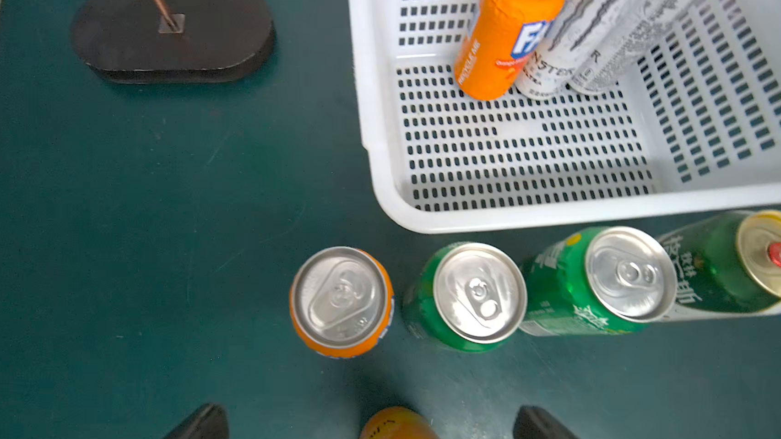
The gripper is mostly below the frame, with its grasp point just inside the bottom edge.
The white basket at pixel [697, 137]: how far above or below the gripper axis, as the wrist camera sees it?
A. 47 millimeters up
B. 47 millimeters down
A

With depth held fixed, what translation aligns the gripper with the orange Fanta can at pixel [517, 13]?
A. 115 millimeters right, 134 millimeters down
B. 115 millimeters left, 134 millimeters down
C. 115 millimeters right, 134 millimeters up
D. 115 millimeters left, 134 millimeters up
C

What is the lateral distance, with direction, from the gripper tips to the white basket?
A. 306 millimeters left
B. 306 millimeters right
B

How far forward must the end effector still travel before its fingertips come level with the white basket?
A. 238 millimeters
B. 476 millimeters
A

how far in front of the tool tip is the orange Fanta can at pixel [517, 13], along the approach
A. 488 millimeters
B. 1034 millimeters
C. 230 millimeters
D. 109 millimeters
C

